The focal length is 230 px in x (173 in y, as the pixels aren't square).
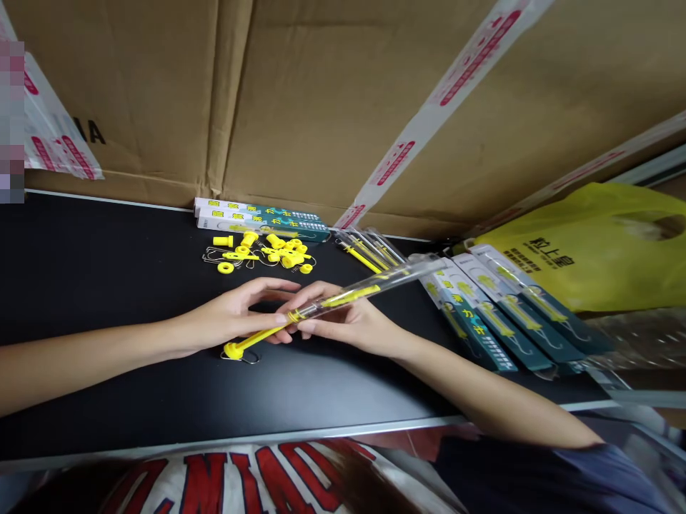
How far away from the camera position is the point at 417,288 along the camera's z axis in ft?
1.553

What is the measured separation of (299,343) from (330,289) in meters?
0.128

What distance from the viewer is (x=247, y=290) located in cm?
21.8

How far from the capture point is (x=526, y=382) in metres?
0.442

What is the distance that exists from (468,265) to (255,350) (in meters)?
0.421

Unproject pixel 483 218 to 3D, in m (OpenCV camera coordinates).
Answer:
(0.260, -0.101, 0.609)

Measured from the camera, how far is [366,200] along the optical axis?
453 millimetres

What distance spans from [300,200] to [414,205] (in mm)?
208

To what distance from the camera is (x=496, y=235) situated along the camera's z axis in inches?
21.77

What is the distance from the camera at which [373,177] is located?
409 mm

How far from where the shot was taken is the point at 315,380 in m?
0.313

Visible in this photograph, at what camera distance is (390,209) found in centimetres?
49.1

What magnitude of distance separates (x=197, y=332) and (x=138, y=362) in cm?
5.5

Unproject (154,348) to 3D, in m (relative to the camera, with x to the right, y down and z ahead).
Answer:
(-0.142, 0.097, 0.142)

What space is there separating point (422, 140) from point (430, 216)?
210 millimetres

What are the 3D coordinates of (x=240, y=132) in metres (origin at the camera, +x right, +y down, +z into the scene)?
(-0.124, -0.208, 0.273)

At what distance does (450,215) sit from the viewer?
0.563 meters
